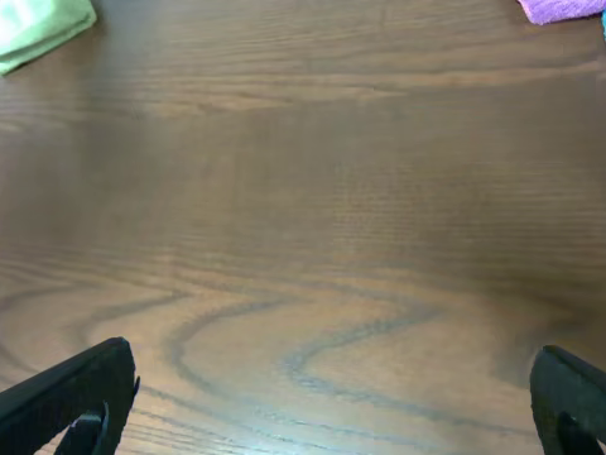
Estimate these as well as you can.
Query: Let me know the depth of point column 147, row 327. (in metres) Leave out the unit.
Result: 0.332
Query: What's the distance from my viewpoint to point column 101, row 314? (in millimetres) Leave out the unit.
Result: 352
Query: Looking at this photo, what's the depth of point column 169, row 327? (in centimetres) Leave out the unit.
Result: 32.5
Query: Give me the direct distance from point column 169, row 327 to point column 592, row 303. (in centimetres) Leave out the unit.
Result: 29.3
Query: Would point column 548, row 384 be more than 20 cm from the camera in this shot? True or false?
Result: False.
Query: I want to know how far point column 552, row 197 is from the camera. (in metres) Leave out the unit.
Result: 0.265
